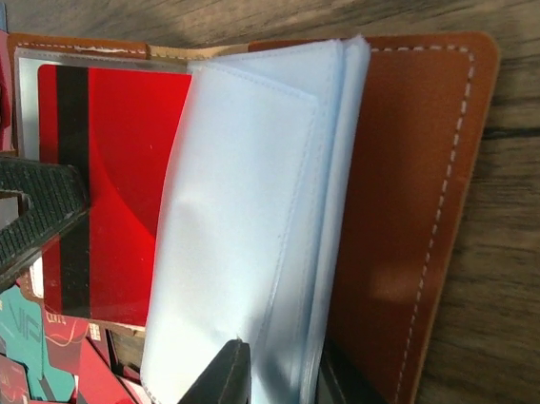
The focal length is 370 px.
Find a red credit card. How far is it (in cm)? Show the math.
Pixel: (108, 121)
Endpoints: (92, 318), (115, 69)
Size in pixels = sqrt((115 - 92)^2 + (318 - 69)^2) = 250 px
Actual size: about 8.4 cm
Distance = focal length * actual size / size in pixels = 370 * 8.4 / 250 = 12.4 cm
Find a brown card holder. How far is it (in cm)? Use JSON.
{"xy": [430, 86], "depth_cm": 7.2}
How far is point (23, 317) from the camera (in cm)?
25.5
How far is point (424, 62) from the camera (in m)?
0.073
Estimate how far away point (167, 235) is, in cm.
11.4
